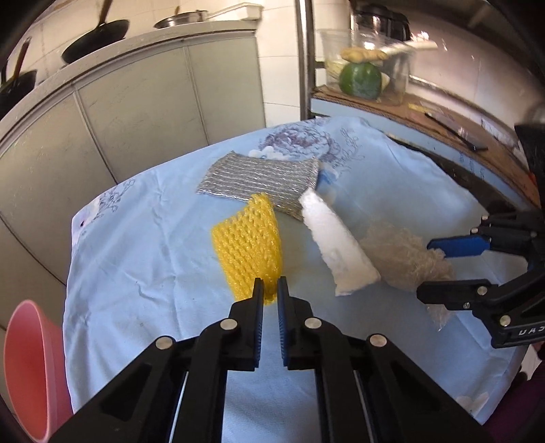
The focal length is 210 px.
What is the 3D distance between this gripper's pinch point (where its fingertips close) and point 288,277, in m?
0.036

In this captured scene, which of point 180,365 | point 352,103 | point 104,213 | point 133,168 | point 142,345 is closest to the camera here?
point 180,365

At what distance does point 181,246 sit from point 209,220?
39 mm

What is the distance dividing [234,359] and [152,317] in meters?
0.116

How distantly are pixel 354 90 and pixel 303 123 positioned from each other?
0.159m

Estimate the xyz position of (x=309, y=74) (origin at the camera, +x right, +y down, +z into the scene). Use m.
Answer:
(0.084, -0.342, 0.358)

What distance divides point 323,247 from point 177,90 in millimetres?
730

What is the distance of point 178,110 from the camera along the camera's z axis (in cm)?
60.3

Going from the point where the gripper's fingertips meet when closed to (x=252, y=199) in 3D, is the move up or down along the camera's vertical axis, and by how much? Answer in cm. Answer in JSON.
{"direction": "up", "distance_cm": 5.9}

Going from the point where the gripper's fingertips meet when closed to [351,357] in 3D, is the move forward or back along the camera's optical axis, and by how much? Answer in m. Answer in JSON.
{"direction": "back", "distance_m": 0.066}

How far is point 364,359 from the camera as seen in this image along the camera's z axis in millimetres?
64

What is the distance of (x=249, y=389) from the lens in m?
0.109

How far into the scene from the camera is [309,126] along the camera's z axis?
31.1 centimetres

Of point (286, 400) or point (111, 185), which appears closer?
point (286, 400)

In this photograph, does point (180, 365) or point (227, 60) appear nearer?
point (180, 365)

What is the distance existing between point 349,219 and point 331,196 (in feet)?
0.119

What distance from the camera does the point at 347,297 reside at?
0.146m

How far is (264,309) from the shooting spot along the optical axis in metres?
0.148

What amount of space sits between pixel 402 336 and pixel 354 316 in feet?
0.141

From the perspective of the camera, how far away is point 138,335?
13.2cm

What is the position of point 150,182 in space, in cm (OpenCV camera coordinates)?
(-16.8, -6.9, 25.2)

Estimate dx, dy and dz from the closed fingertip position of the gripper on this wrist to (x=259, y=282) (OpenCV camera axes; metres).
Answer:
(-0.007, -0.006, -0.012)

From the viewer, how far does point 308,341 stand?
0.241ft

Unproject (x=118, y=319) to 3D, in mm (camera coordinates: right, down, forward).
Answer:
(-136, 78, 139)

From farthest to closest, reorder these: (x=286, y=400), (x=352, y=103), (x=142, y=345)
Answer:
1. (x=352, y=103)
2. (x=142, y=345)
3. (x=286, y=400)

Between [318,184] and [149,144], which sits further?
[149,144]

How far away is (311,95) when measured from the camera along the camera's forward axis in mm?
393
